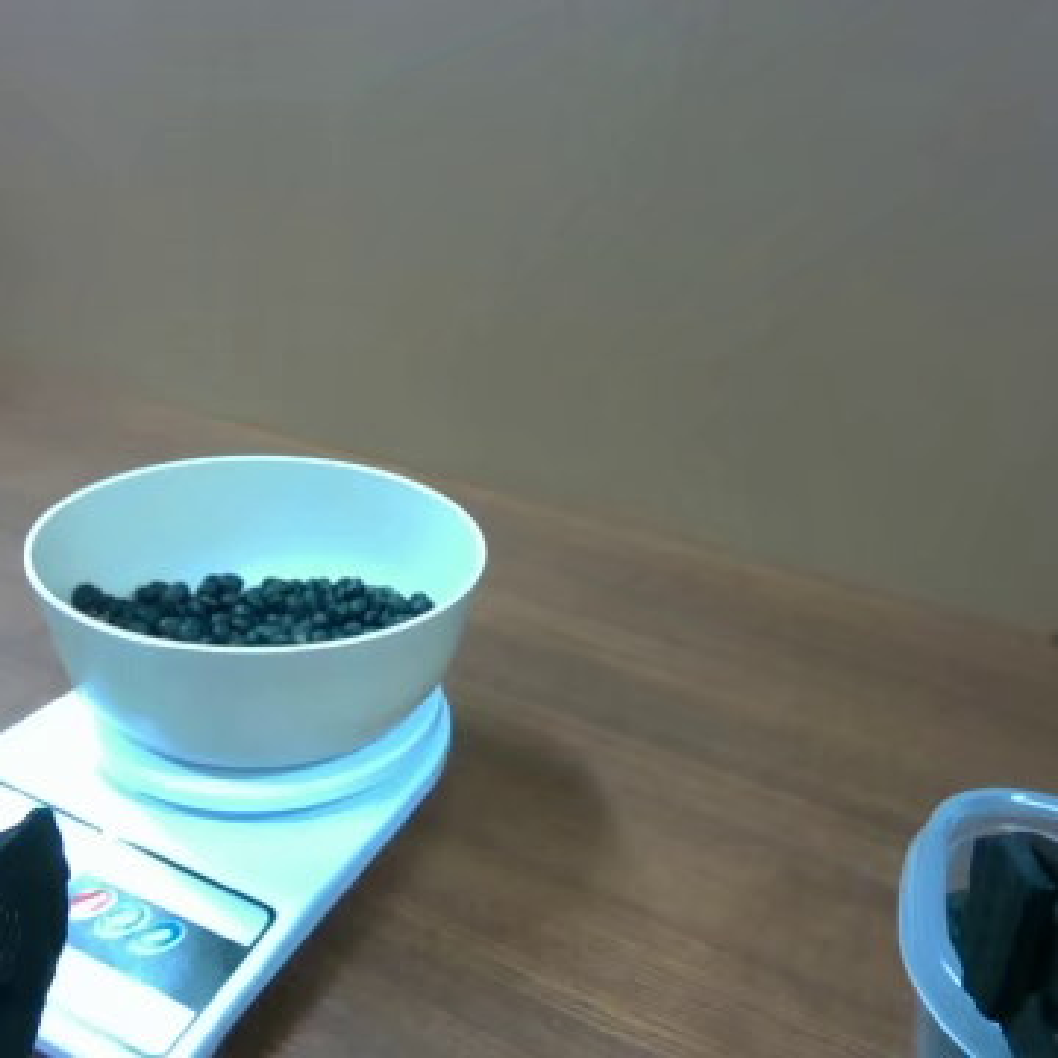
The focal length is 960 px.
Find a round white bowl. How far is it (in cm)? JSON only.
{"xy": [257, 515], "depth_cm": 43.4}
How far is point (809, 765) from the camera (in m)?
0.43
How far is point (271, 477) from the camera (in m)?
0.43
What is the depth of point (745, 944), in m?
0.34
